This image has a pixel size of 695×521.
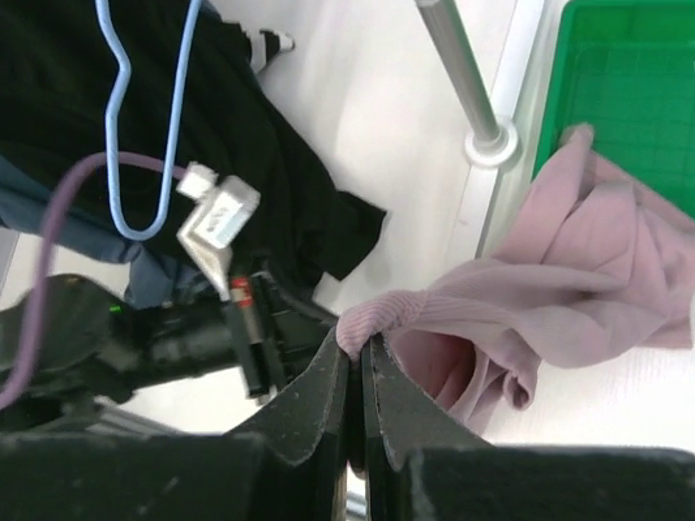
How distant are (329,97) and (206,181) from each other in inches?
13.50

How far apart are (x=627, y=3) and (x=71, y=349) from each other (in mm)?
537

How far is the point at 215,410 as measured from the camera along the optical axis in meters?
0.603

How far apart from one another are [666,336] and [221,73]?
49.3cm

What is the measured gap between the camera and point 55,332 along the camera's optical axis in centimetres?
29.5

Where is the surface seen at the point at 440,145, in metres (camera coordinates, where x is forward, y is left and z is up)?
(0.566, -0.104, 0.129)

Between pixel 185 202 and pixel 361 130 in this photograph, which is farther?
pixel 361 130

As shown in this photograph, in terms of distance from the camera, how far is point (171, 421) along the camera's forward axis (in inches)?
24.54

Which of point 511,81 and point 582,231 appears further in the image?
point 511,81

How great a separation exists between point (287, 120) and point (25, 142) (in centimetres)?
28.7

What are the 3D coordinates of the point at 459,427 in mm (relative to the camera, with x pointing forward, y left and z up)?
(74, -17, -25)

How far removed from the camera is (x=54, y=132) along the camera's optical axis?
1.589 ft

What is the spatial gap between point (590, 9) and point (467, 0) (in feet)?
0.519

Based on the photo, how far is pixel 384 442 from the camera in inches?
2.74

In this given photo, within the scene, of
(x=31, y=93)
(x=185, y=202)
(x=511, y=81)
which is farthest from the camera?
(x=185, y=202)

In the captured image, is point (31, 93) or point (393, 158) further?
point (393, 158)

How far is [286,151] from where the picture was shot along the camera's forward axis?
577 millimetres

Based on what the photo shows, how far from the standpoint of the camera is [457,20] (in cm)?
33.7

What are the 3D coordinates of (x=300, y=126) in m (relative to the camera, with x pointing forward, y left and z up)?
(0.641, 0.058, 0.167)

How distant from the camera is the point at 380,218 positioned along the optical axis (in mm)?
566

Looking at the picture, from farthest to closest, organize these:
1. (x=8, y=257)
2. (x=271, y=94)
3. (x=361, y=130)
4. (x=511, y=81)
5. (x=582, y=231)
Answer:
(x=8, y=257), (x=271, y=94), (x=361, y=130), (x=511, y=81), (x=582, y=231)

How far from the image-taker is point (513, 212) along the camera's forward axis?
1.709ft

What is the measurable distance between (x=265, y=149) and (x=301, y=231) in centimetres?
10.1
